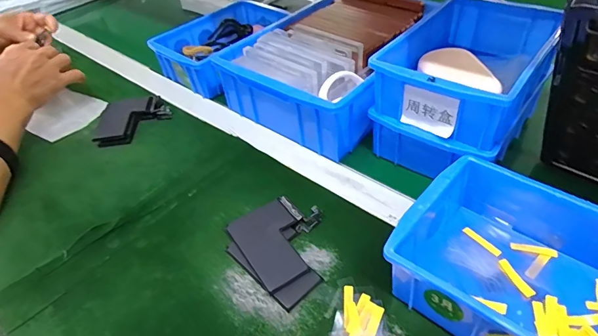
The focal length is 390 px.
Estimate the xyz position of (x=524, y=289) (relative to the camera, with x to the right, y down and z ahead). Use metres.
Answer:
(0.175, 0.094, 0.305)

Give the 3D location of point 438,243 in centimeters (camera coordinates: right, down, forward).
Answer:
(12.2, 6.6, 34.3)

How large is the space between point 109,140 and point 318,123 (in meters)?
0.280

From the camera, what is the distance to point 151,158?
48.8cm

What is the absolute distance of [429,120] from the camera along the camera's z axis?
0.373 meters

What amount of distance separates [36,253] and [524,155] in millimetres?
592

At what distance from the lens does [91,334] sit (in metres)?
0.323

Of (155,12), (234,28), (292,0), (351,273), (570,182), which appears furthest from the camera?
(155,12)

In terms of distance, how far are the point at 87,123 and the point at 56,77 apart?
7.3 cm

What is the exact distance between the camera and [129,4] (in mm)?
1087

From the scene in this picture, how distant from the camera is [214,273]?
35.4 centimetres

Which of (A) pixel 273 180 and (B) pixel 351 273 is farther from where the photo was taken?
(A) pixel 273 180

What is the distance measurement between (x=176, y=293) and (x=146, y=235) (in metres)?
0.082

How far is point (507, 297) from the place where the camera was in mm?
306

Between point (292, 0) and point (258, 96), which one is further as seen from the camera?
point (292, 0)

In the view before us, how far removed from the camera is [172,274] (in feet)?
1.168

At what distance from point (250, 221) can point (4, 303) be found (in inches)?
8.98

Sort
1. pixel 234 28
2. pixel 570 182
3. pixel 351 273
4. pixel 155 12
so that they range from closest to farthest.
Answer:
pixel 351 273, pixel 570 182, pixel 234 28, pixel 155 12

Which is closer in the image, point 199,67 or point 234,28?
point 199,67

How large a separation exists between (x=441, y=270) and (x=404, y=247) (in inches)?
2.18

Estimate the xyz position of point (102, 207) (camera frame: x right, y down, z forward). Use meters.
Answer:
(-0.214, 0.042, 0.426)

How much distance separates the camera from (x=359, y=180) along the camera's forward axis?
421 mm

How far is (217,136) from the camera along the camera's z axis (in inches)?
19.85
